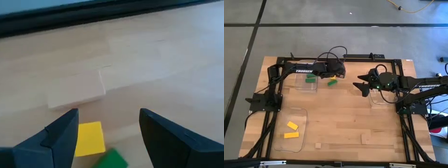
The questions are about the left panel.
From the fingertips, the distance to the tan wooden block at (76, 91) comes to 6.6 centimetres.
